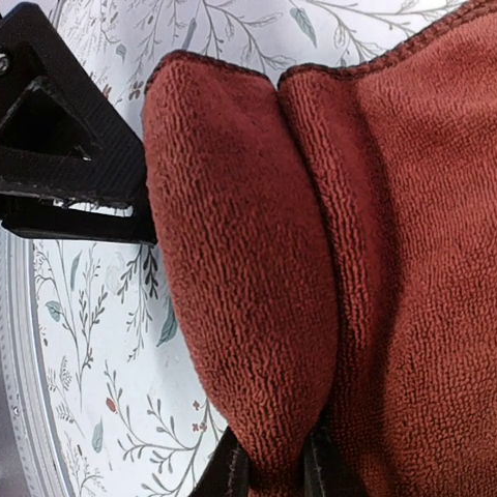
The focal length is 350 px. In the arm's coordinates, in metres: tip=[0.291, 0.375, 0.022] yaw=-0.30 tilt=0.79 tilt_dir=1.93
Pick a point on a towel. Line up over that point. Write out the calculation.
Towel: pixel (379, 227)
Going straight down, the gripper lands at: (276, 426)
Gap right in the image ≈ 0.030 m
Gap up in the image ≈ 0.056 m
Image right, in the arm's axes = (cos(yaw), sin(yaw)) = (cos(-0.30), sin(-0.30)) = (0.955, -0.296)
Image up, in the arm's axes = (-sin(yaw), cos(yaw)) = (0.296, 0.955)
Move = gap right × image right + gap up × image up = 0.030 × (0.955, -0.296) + 0.056 × (0.296, 0.955) = (0.045, 0.045) m
Target = tip + move = (0.291, 0.375) + (0.045, 0.045) = (0.336, 0.420) m
Length of the move = √(0.045² + 0.045²) = 0.064 m
Lined up already (within 0.02 m)? 0.064 ≥ 0.02, so no
